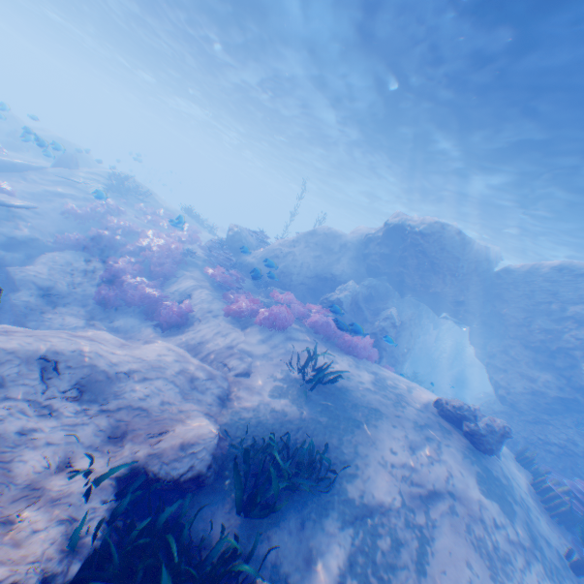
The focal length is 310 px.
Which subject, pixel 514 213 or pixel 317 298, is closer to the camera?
pixel 317 298

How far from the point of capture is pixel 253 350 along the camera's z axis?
378 inches

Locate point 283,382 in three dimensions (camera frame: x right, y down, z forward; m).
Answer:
(-0.25, 2.49, 8.48)

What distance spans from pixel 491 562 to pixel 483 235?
26.8 m

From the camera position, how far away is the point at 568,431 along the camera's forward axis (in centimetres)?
1195

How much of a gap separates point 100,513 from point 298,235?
46.5 feet

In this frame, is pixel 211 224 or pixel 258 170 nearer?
pixel 211 224

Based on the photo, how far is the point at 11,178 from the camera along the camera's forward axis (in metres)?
16.1

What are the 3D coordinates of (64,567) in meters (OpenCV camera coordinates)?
(-2.42, 2.93, 3.20)

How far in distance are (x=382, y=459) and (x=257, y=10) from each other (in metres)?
17.9

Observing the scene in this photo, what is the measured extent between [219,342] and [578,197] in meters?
17.7

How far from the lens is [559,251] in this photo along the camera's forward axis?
72.6ft

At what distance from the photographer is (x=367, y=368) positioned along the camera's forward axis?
10.9 m

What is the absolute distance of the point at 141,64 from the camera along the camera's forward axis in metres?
30.7

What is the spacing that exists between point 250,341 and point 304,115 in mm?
18816

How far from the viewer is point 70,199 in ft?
55.5

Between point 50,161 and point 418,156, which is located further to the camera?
point 50,161

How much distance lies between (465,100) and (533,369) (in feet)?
38.1

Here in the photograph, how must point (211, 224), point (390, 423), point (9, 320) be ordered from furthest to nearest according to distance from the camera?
point (211, 224)
point (9, 320)
point (390, 423)

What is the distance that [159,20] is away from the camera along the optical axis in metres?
19.7

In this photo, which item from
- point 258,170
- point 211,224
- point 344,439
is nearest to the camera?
point 344,439

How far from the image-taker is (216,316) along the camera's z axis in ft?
37.2

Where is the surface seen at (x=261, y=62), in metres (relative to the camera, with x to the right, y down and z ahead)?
(-1.76, -13.19, 18.06)
